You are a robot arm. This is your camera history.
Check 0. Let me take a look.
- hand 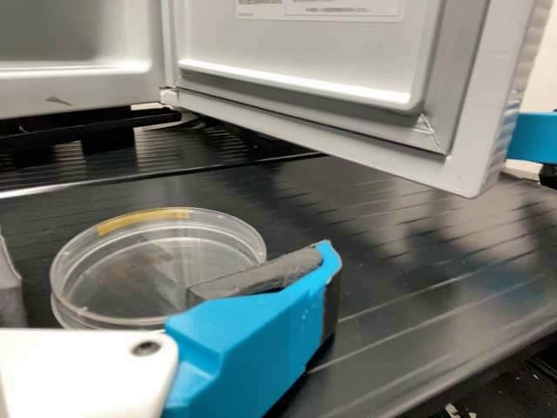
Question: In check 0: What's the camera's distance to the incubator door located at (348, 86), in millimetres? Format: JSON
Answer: {"estimate_mm": 250}

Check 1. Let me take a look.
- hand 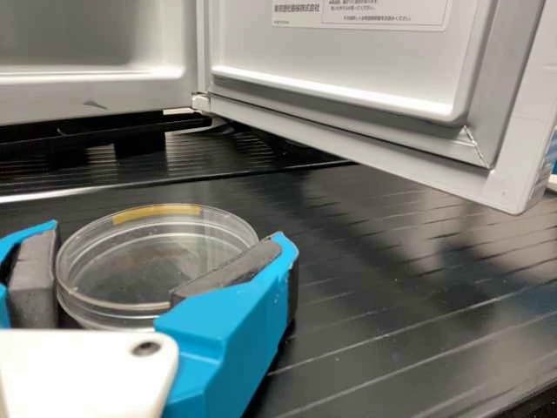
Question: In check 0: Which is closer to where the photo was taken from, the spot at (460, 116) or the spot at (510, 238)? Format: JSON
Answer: {"estimate": "spot at (460, 116)"}

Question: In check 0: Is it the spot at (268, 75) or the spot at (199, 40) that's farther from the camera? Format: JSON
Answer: {"estimate": "spot at (199, 40)"}

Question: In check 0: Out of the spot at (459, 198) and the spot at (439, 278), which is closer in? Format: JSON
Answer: {"estimate": "spot at (439, 278)"}

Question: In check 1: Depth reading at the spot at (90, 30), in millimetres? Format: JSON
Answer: {"estimate_mm": 535}

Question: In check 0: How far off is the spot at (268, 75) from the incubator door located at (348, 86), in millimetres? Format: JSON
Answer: {"estimate_mm": 78}

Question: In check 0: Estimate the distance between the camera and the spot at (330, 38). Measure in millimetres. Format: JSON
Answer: {"estimate_mm": 254}

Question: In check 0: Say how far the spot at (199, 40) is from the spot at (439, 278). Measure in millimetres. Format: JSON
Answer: {"estimate_mm": 294}

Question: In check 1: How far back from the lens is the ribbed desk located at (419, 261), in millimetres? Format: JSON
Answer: {"estimate_mm": 234}

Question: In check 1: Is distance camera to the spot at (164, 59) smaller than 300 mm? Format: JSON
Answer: {"estimate": false}

